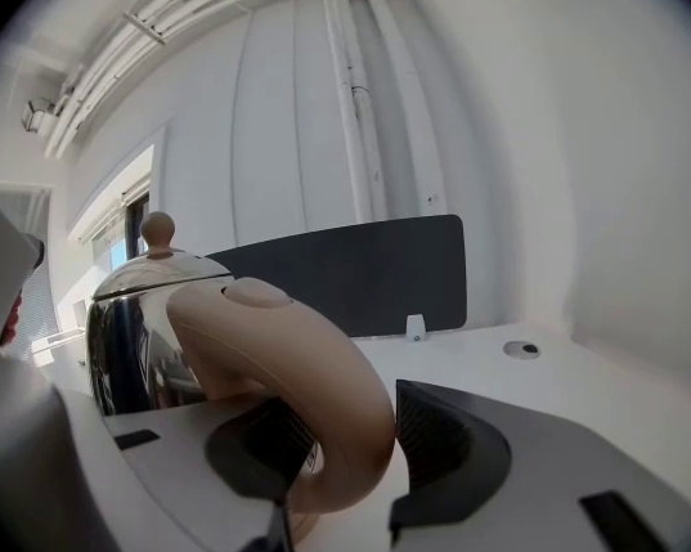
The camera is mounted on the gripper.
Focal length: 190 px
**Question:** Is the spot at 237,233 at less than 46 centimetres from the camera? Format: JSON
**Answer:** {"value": false}

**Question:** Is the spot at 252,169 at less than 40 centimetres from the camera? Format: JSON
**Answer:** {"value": false}

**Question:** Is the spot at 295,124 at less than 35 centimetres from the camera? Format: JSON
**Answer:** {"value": false}

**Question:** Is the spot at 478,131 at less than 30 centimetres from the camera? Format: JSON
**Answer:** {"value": false}

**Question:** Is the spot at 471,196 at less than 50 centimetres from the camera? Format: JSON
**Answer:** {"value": false}

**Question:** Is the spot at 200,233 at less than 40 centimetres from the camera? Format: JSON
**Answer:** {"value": false}

